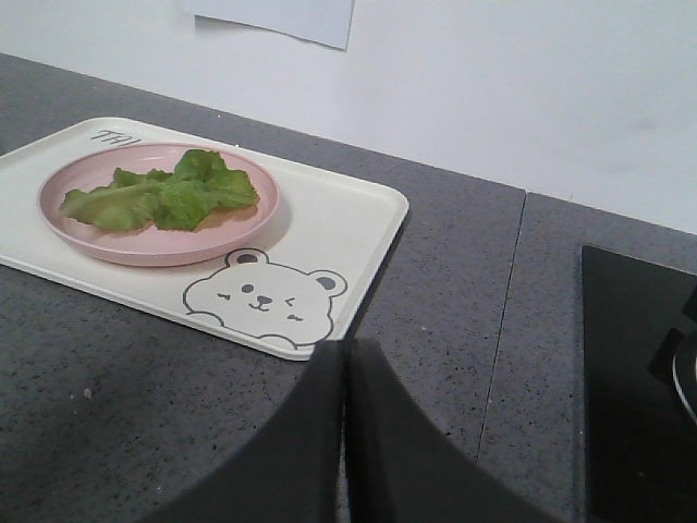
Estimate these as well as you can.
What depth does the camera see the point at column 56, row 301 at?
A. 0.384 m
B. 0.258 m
A. 0.384 m
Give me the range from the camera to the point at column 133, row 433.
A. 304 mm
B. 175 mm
A. 304 mm
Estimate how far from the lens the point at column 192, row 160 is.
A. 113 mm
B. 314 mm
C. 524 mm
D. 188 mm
C. 524 mm
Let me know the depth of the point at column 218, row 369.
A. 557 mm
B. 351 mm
B. 351 mm
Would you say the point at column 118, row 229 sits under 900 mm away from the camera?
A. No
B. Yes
B. Yes
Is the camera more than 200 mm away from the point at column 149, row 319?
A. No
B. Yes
B. Yes
